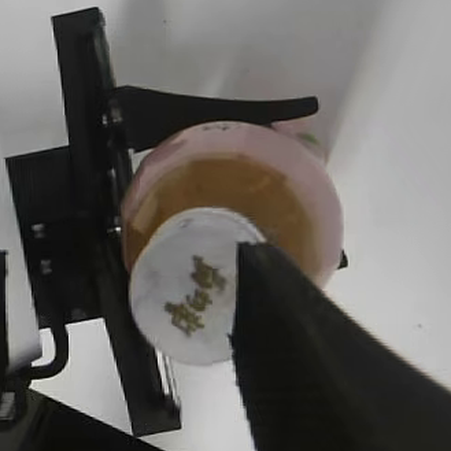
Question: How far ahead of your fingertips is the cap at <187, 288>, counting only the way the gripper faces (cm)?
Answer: approximately 0.7cm

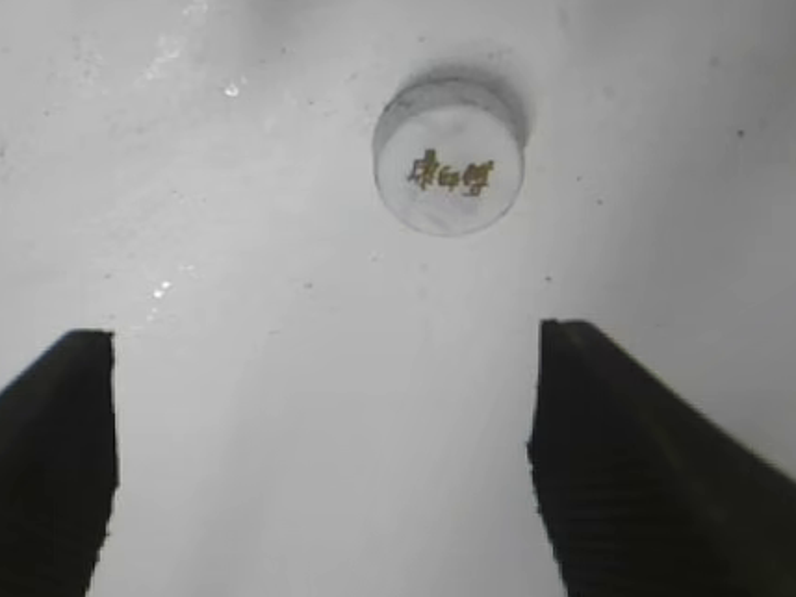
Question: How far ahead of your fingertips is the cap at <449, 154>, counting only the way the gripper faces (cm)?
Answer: approximately 5.7cm

